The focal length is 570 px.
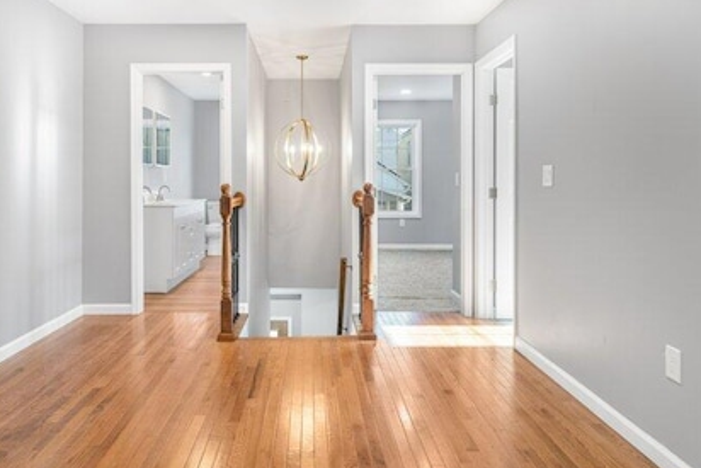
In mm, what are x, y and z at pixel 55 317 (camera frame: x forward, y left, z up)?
(4327, 2315, -654)

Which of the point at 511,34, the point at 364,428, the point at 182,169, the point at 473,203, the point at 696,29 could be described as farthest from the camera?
the point at 182,169

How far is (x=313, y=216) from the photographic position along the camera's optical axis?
7.49 meters

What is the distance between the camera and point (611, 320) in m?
2.88

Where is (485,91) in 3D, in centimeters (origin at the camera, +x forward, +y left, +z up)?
(498, -114, 122)

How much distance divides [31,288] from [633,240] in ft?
12.4

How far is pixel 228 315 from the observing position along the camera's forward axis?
13.5ft

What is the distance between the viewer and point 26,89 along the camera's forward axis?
12.6 feet

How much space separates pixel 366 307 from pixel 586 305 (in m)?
1.58

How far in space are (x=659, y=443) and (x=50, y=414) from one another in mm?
2716

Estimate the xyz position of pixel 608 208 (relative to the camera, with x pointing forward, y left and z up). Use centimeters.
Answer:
(291, -125, 13)

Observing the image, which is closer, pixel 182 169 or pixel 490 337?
pixel 490 337

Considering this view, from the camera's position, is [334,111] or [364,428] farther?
[334,111]

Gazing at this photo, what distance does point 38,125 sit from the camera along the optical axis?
4028mm

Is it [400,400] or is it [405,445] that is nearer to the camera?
[405,445]

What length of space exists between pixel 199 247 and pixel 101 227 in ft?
9.45

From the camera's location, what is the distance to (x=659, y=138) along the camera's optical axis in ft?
8.09

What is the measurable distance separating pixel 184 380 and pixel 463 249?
2814 mm

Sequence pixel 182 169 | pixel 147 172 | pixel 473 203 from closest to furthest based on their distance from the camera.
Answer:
pixel 473 203 → pixel 147 172 → pixel 182 169

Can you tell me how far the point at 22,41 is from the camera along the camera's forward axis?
12.4ft

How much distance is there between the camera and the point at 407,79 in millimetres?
8497

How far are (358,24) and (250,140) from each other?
4.62ft

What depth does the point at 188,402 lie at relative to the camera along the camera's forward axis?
2895mm
